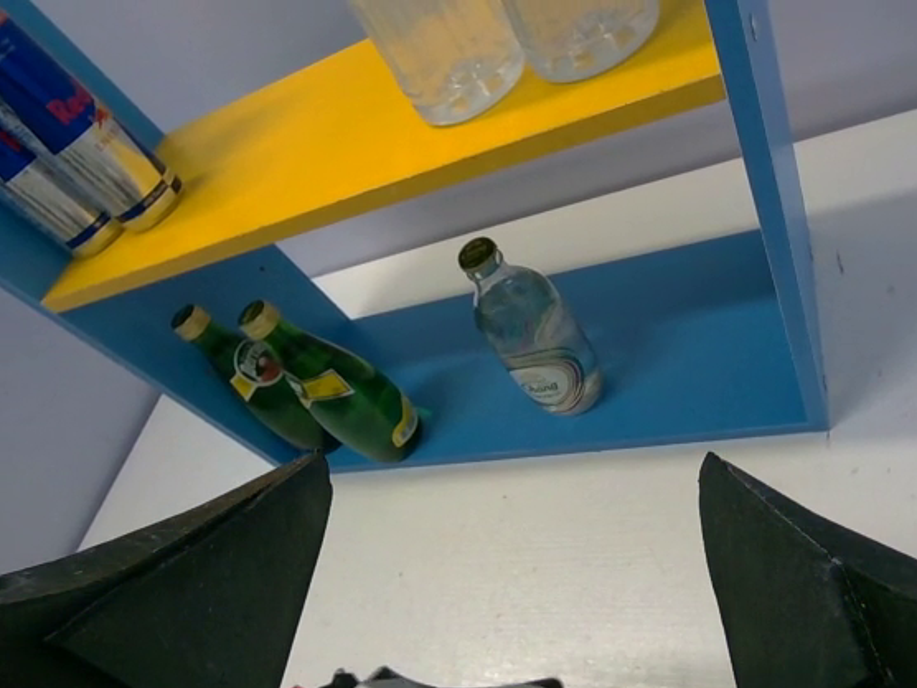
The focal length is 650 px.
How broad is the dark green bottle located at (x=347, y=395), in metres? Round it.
It's about 0.05m across.

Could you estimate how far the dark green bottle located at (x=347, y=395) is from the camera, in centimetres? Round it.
Around 52cm.

